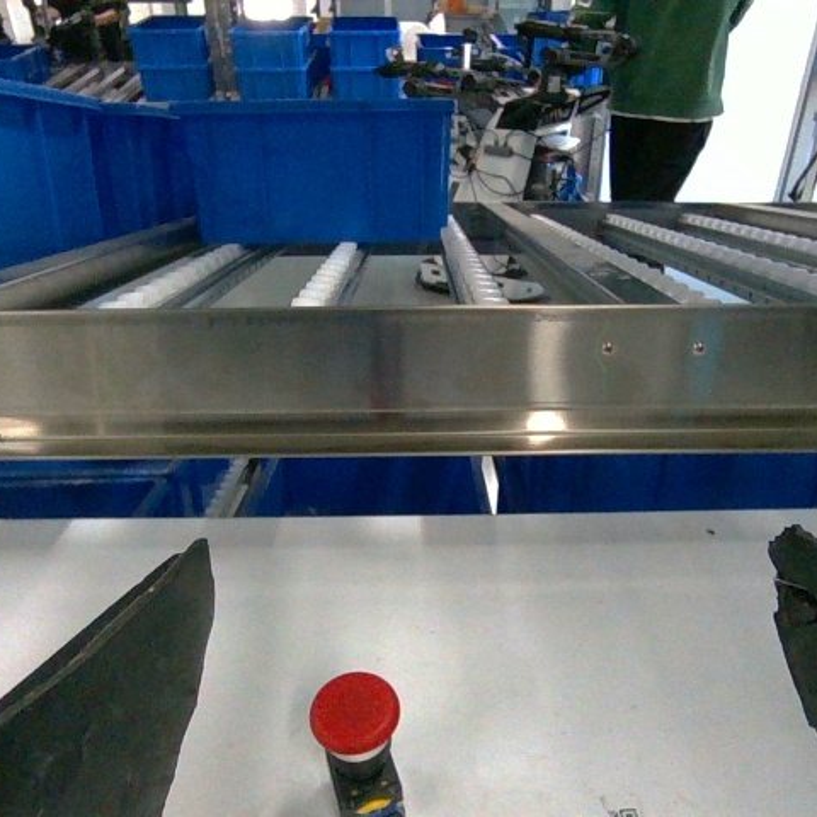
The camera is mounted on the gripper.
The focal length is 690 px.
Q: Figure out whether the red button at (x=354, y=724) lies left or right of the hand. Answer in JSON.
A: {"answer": "left"}
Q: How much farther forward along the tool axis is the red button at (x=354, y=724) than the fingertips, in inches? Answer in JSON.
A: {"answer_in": 4.0}
